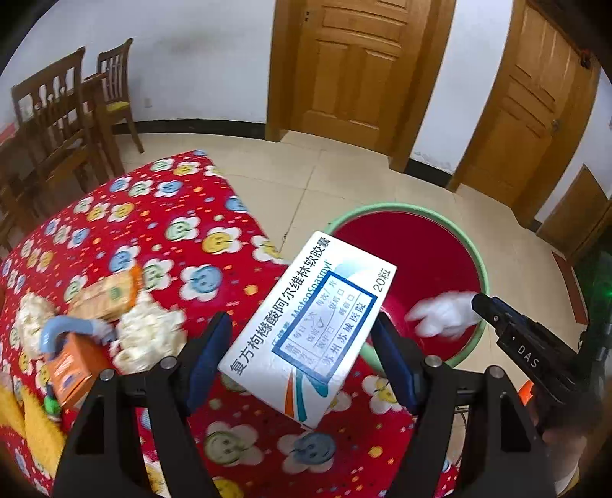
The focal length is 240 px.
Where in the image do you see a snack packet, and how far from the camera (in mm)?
[107, 295], 143 mm

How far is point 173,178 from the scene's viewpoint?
0.280m

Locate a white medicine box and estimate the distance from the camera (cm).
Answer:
(310, 333), 9.5 cm

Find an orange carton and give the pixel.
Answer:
[73,364]

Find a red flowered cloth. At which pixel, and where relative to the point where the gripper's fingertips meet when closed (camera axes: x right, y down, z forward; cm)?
[153,230], offset (-16.3, -6.0, 8.9)

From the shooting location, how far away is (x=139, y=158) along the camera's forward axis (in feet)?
4.331

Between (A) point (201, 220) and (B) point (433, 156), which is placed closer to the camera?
(A) point (201, 220)

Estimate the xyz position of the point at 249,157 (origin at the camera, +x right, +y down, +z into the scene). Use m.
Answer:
(-0.333, -0.601, 1.361)

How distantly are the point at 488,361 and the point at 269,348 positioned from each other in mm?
1069

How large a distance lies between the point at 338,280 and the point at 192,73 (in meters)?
1.851

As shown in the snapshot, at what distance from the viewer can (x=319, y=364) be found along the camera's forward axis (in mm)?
88

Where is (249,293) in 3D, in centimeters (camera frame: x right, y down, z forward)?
(-4.4, 3.2, 18.6)

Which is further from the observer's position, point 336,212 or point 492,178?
point 492,178

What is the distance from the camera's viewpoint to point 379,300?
10.2cm

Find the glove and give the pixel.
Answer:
(440,314)

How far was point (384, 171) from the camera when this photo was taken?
1.431m

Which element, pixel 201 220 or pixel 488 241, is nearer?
pixel 201 220

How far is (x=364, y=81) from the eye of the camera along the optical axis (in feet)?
3.995

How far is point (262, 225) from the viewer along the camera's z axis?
1.023m

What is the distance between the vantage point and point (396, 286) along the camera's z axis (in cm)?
43.9

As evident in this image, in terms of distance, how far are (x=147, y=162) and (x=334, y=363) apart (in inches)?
69.17

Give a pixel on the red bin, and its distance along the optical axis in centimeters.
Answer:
(425, 268), 36.8 centimeters

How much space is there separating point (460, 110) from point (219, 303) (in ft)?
5.188
